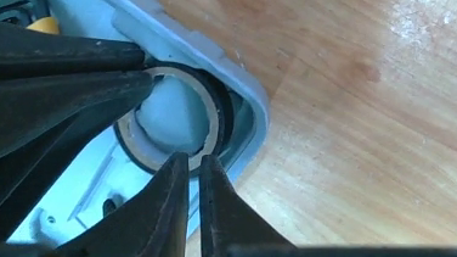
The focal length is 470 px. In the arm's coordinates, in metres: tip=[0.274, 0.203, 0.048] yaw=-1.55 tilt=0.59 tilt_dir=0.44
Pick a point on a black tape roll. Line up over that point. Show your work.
Black tape roll: pixel (140, 149)
Spot straight below the gripper: (207, 147)
Offset right in the picture ≈ -0.026 m
Offset up in the picture ≈ -0.004 m
Picture right, in the arm's axes = (cos(yaw), sin(yaw)) = (cos(-1.55), sin(-1.55)) = (0.021, -1.000)
Picture up, in the arm's axes = (-sin(yaw), cos(yaw)) = (1.000, 0.021)
Move = offset right × picture right + offset up × picture up = -0.026 × (0.021, -1.000) + (-0.004) × (1.000, 0.021) = (-0.005, 0.026) m
New position = tip + move = (0.274, 0.203) + (-0.005, 0.026) = (0.269, 0.229) m
Distance to move = √((-0.005)² + 0.026²) = 0.026 m
Lined up before moving (within 0.02 m)? 0.026 ≥ 0.02, so no
